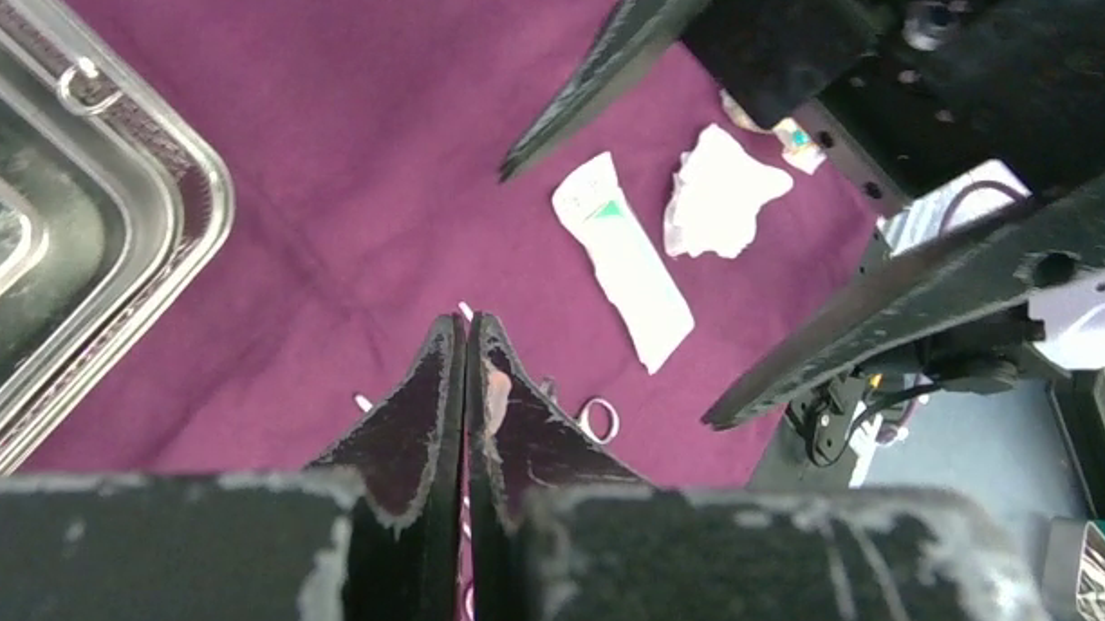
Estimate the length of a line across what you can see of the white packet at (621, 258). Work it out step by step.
Actual size ≈ 13.0 cm
Opposite edges: (576, 170), (670, 355)
Size in pixels = sqrt((670 - 576)^2 + (355 - 170)^2) = 208 px
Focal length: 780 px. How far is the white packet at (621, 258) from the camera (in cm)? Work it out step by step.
Depth = focal length * actual size / size in pixels = 780 * 13.0 / 208 = 48.8 cm
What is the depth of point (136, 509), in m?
0.033
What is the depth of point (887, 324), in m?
0.176
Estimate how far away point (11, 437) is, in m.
0.228
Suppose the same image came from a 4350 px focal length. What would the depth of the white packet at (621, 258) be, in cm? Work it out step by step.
Depth = focal length * actual size / size in pixels = 4350 * 13.0 / 208 = 271.9 cm
